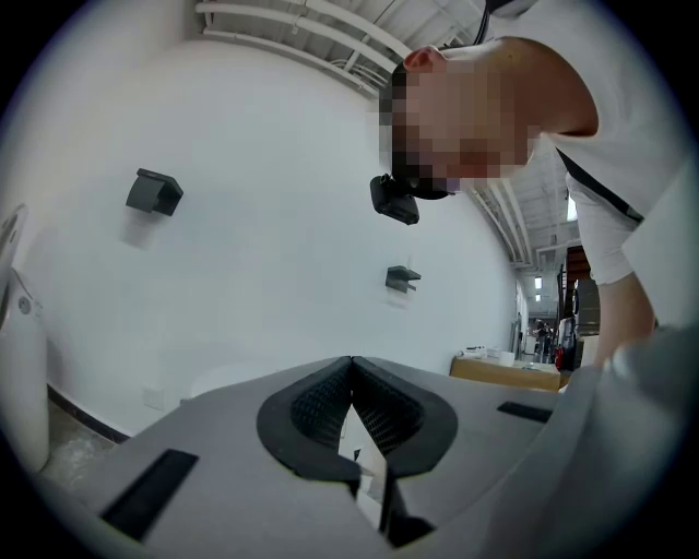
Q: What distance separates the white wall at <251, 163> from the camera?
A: 591 mm.
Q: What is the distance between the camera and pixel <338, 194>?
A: 795 mm.
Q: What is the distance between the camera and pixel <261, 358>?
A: 569 mm.
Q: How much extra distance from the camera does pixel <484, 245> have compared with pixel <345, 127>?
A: 1047 mm.
